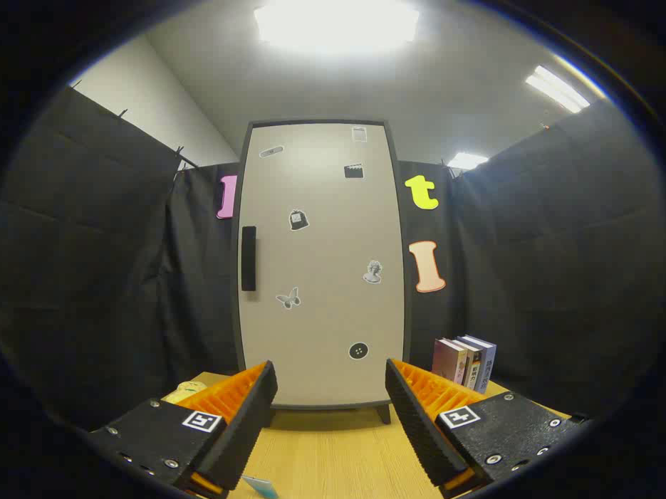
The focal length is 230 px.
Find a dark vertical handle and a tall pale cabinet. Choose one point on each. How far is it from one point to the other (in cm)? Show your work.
Dark vertical handle: at (248, 258), depth ≈ 42.0 cm
Tall pale cabinet: at (322, 263), depth ≈ 44.4 cm
Gap across the image ≈ 13.9 cm
Depth gap = 44.4 - 42.0 = 2.4 cm
Straight-line distance = √(gap across the image² + depth gap²) = √(13.9² + 2.4²) = 14.1 cm
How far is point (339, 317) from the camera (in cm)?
43.6
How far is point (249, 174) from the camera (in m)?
0.449
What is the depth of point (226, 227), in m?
0.906
